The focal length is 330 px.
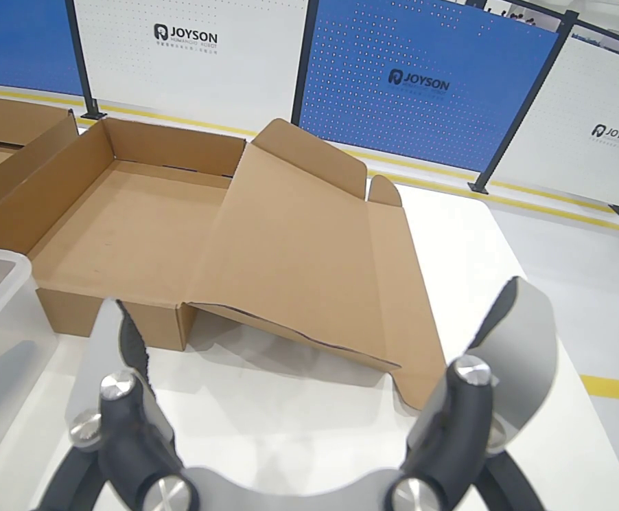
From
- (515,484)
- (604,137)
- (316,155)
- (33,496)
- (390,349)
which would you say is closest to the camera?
(515,484)

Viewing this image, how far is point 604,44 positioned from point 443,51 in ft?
3.180

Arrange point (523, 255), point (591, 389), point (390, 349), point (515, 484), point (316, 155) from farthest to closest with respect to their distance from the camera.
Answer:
1. point (523, 255)
2. point (591, 389)
3. point (316, 155)
4. point (390, 349)
5. point (515, 484)

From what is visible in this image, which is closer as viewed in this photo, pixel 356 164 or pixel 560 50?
pixel 356 164

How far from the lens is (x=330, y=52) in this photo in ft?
6.896

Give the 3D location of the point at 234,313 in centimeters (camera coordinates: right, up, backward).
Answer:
(-5.7, -4.5, -24.8)

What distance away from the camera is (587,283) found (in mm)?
1790

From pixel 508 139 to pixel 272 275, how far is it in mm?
2565

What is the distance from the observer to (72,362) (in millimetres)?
269

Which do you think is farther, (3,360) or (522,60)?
(522,60)

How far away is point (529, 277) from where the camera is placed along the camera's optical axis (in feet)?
5.730

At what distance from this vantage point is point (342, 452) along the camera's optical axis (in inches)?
10.16

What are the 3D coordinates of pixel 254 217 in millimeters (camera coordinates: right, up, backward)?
(-61, 42, -370)

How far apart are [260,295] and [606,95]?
2.786 metres

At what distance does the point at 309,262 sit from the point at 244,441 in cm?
18.5

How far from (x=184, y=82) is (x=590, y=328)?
2748 mm

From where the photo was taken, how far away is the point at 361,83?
220.1 cm

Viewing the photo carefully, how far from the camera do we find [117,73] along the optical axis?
87.56 inches

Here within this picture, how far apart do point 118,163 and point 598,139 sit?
2.895 meters

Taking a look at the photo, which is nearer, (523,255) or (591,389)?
(591,389)

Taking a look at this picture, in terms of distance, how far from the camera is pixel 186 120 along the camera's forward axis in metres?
2.408

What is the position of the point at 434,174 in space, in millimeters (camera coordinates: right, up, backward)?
(927, 595, -2513)

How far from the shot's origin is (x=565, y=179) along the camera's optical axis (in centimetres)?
243.3
